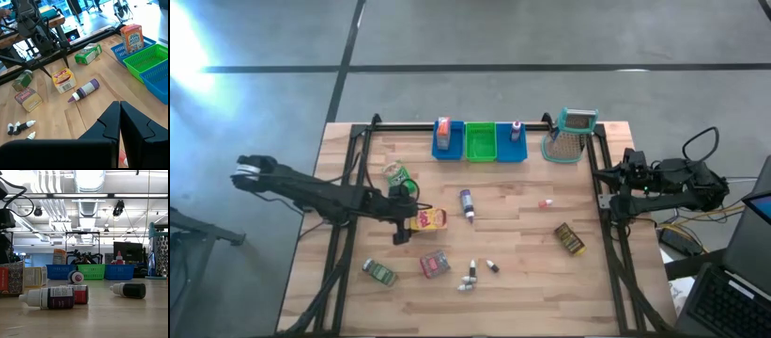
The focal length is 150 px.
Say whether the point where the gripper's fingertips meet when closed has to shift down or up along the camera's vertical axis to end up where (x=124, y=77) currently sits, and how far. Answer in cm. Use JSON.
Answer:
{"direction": "up", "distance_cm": 4.1}

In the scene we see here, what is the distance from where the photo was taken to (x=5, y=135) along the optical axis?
1.729 feet

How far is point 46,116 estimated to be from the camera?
1.734 ft

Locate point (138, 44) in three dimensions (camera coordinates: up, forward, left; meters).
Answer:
(0.157, 0.571, -0.213)

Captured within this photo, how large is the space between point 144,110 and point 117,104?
0.333 meters

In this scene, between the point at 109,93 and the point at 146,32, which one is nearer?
the point at 109,93

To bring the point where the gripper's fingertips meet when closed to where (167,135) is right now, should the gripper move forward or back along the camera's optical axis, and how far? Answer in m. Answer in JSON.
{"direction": "back", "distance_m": 0.050}

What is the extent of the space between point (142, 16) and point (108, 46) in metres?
3.101

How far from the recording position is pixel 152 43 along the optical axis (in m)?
0.554

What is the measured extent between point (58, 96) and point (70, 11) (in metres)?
4.168

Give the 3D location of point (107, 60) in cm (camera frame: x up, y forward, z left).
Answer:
(10.7, 67.1, -10.5)

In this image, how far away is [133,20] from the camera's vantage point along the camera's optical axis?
3.258 metres

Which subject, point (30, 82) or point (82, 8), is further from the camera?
point (82, 8)

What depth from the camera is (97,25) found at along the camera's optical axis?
344.5 cm

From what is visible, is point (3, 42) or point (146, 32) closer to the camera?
point (3, 42)

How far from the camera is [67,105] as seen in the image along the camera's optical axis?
533 mm

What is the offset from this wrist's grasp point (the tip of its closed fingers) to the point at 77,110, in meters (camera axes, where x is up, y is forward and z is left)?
(-0.065, 0.386, 0.046)

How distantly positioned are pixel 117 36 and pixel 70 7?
12.421 ft

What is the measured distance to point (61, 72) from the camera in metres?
0.635

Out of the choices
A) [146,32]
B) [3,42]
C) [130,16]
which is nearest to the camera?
[3,42]

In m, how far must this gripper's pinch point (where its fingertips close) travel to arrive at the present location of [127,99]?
0.358

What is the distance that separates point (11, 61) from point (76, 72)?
35.2cm

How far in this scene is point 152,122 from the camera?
6.8 centimetres

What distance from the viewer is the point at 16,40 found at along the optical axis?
168.4cm

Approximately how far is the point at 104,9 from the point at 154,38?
2.286 meters

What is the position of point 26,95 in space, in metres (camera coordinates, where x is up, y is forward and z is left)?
(-0.040, 0.589, 0.204)

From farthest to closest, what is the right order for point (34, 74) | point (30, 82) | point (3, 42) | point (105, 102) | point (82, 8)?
point (82, 8) > point (3, 42) > point (34, 74) > point (30, 82) > point (105, 102)
